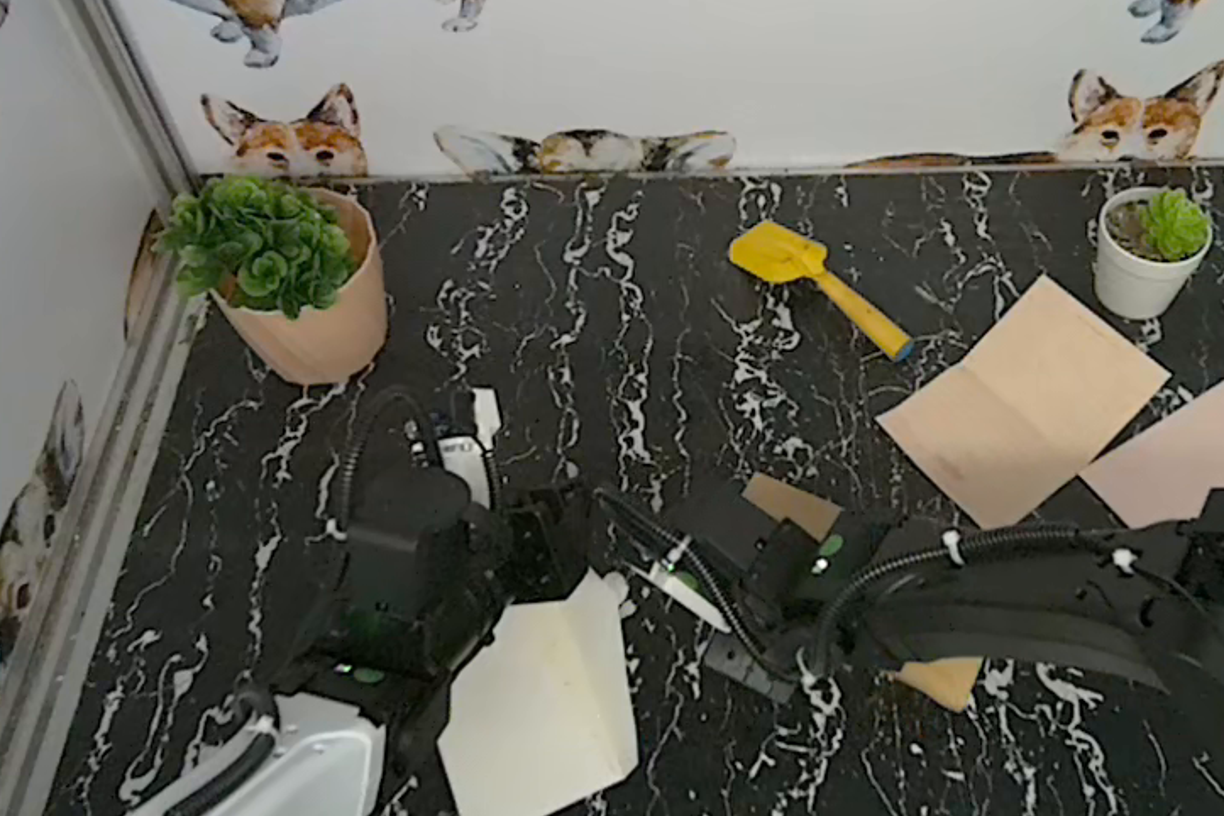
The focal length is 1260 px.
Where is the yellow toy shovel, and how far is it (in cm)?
(779, 256), 115.1 cm
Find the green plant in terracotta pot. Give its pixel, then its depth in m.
(293, 273), 0.960 m
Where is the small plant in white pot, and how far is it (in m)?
(1148, 239), 1.061 m
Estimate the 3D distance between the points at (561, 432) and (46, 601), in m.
0.430
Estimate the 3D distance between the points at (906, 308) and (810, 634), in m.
0.507
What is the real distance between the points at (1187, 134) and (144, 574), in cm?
102.8
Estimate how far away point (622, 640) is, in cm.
90.1
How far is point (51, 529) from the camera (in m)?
1.038
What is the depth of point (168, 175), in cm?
122.7
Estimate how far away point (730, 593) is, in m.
0.722
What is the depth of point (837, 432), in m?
1.051
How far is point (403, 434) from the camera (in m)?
1.059
